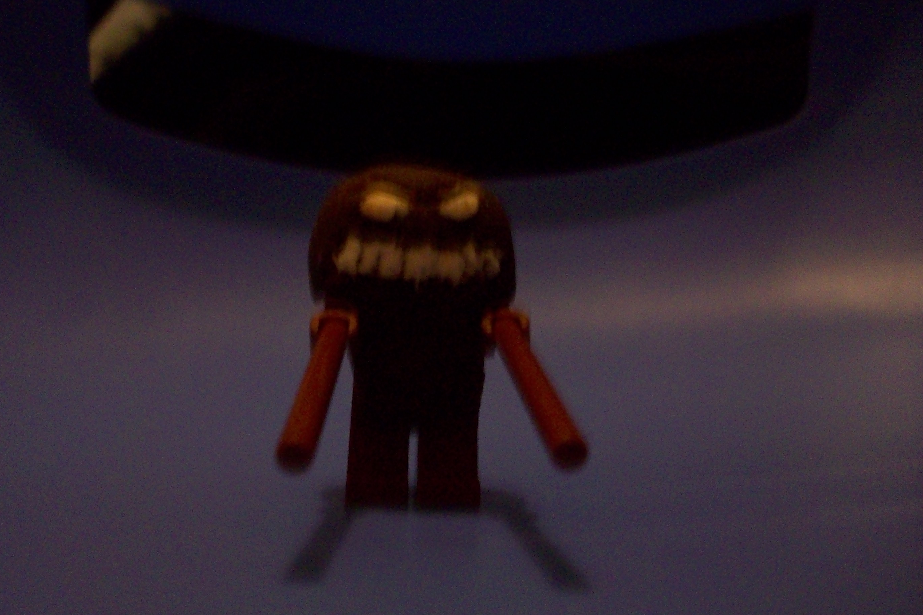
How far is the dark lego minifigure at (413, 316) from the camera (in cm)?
10.9
